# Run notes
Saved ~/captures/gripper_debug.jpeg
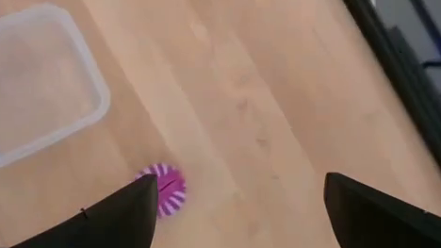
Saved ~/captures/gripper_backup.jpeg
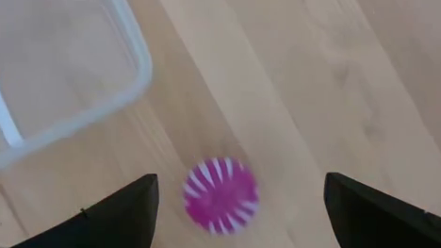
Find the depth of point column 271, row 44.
25.3 centimetres
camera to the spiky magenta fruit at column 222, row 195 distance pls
21.1 centimetres
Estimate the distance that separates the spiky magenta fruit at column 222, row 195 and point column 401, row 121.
16.1 centimetres
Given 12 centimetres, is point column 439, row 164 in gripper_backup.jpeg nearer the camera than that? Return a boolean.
false
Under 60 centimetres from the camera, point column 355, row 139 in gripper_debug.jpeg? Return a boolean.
true
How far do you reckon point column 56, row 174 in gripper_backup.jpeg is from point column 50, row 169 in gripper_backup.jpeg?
0.7 centimetres
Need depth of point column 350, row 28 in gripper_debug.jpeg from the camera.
41.7 centimetres
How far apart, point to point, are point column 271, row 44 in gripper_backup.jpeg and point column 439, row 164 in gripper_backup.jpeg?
16.8 centimetres
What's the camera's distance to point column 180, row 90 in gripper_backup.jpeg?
25.0 centimetres
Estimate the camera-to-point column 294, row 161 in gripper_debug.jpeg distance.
37.2 centimetres
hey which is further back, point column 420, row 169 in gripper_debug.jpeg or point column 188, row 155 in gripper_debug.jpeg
point column 420, row 169 in gripper_debug.jpeg
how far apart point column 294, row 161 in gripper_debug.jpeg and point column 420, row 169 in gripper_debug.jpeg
18.1 centimetres
